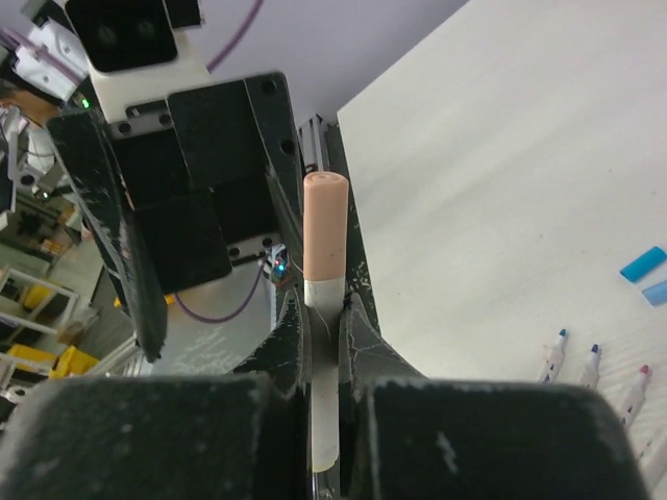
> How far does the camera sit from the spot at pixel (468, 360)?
14.5 inches
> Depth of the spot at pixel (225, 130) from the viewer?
8.1 inches
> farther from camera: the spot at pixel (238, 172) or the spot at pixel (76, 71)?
the spot at pixel (76, 71)
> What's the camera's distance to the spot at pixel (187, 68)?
8.2 inches
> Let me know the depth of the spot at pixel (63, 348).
150.0 inches
